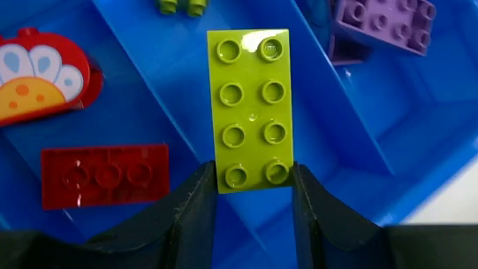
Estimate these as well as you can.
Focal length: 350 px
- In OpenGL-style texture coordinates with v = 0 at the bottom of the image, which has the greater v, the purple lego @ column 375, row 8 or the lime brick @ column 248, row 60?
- The purple lego
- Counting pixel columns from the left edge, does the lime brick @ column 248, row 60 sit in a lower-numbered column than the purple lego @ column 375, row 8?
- Yes
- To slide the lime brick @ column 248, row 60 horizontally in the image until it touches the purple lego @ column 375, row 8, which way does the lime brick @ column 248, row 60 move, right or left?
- Right
